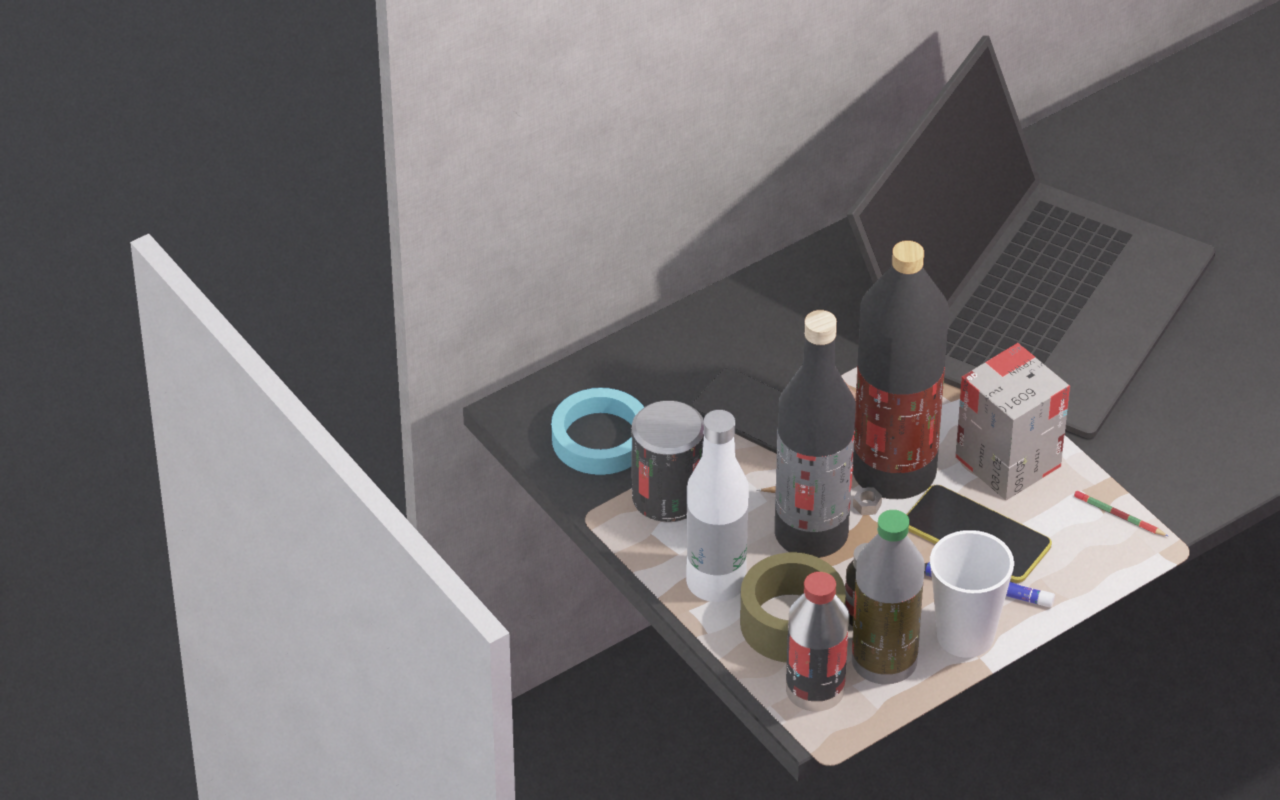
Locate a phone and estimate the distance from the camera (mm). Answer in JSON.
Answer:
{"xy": [971, 515], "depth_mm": 4240}

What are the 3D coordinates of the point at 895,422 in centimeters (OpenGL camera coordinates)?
(25.7, -2.3, -418.5)

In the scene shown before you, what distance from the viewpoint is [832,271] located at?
177.24 inches

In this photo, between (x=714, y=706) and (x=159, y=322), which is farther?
(x=714, y=706)

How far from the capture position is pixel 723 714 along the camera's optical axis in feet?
16.078

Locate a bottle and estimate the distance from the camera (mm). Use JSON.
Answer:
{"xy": [817, 646], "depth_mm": 4001}

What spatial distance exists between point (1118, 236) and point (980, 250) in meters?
0.157

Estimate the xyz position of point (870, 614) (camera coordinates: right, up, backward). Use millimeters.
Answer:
(223, -208, -4029)

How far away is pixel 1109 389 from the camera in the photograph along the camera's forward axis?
14.302 ft

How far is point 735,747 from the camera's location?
486.6 cm

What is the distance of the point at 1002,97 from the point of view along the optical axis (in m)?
4.505

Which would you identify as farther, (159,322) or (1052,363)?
(1052,363)

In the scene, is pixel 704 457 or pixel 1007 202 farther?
pixel 1007 202

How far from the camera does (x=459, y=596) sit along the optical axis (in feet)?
11.845

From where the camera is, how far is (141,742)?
15.983ft

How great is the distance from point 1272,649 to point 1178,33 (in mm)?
743

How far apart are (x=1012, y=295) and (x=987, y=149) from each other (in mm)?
163

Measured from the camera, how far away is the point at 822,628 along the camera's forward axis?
3990 millimetres

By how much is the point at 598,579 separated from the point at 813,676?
869 mm
